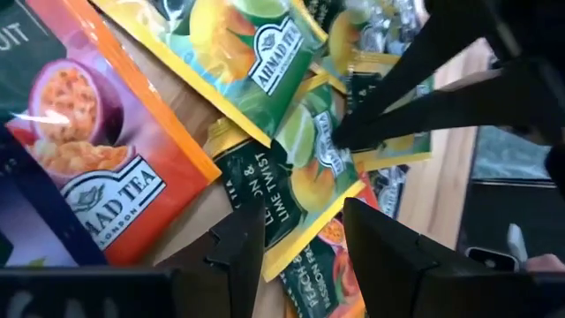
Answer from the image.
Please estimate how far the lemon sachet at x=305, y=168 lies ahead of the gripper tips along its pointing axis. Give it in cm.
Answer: 2
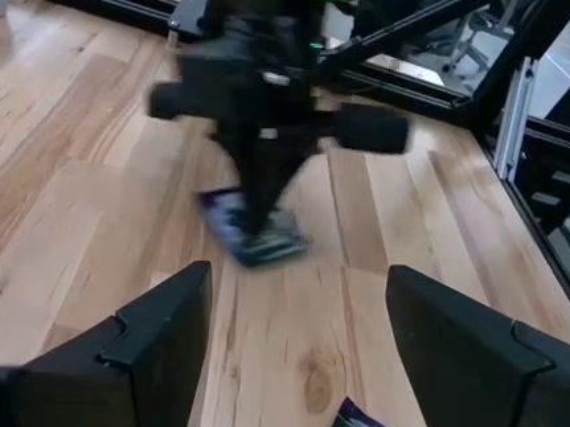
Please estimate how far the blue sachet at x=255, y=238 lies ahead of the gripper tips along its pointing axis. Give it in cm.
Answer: 20
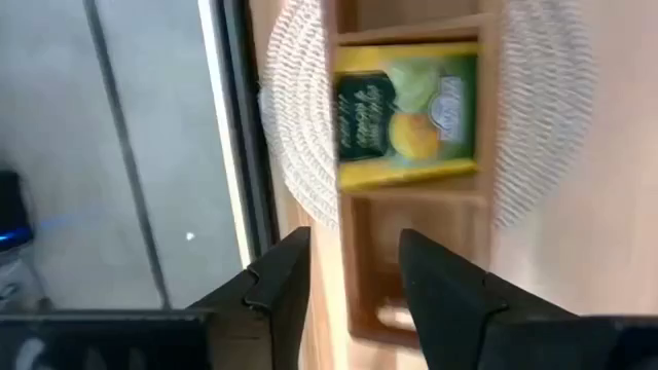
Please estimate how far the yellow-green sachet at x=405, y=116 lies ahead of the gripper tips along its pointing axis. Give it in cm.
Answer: 6
